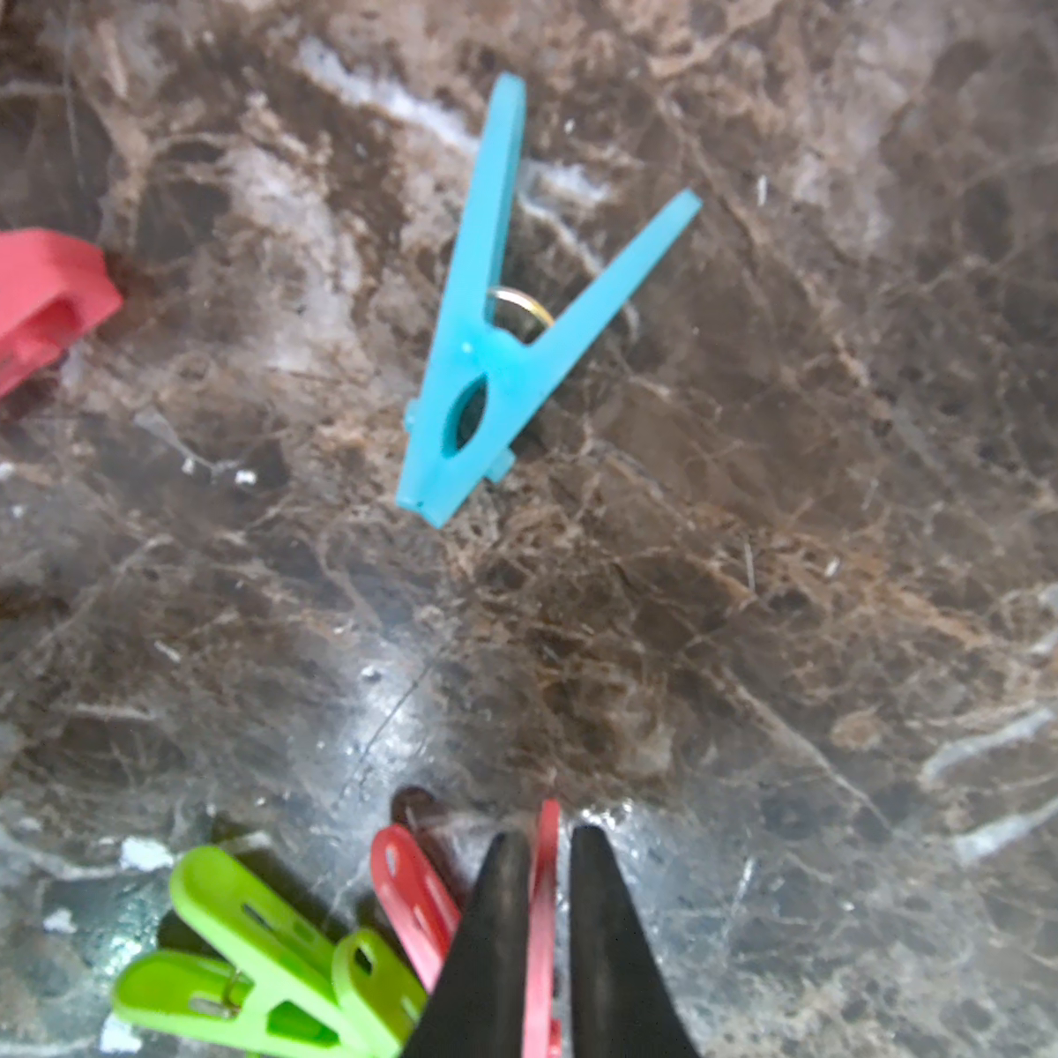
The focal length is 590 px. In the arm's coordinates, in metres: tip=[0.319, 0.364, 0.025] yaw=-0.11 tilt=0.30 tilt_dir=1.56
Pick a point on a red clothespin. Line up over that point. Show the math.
Red clothespin: pixel (417, 893)
Where the gripper would land: (550, 836)
Offset right in the picture ≈ -0.023 m
Offset up in the picture ≈ -0.010 m
Picture right, in the arm's axes = (cos(yaw), sin(yaw)) = (cos(-0.11), sin(-0.11)) = (0.994, -0.110)
Picture up, in the arm's axes = (-sin(yaw), cos(yaw)) = (0.110, 0.994)
Move = offset right × picture right + offset up × picture up = -0.023 × (0.994, -0.110) + (-0.010) × (0.110, 0.994) = (-0.024, -0.007) m
Goal = tip + move = (0.319, 0.364) + (-0.024, -0.007) = (0.295, 0.357) m
Distance to move = √((-0.024)² + (-0.007)²) = 0.025 m
Lined up before moving (within 0.02 m)? 0.025 ≥ 0.02, so no
